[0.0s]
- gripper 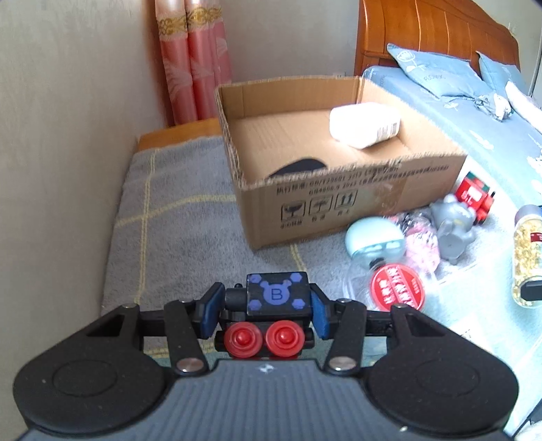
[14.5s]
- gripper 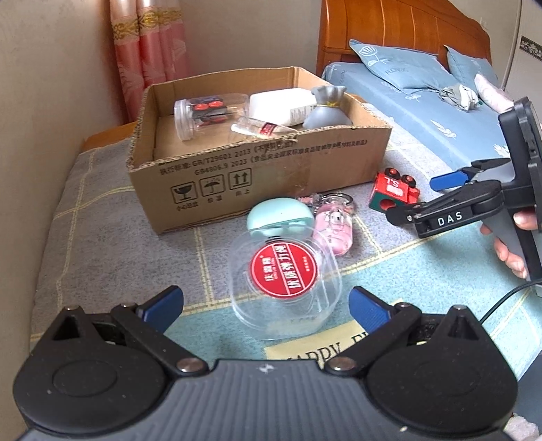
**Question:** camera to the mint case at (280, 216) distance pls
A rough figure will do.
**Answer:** 22 centimeters.

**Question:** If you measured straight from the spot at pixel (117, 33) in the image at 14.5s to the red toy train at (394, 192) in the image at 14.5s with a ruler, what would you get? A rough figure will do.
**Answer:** 70 centimeters.

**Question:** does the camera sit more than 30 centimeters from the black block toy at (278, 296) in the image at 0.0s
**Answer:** No.

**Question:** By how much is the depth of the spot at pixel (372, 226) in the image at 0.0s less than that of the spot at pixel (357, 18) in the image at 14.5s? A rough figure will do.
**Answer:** 77 centimeters.

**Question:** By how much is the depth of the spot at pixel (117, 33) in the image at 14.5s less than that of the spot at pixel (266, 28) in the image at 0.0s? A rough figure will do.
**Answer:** 61 centimeters.

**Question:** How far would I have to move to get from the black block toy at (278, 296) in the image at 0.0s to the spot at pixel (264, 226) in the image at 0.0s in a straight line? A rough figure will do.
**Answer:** 9 centimeters.

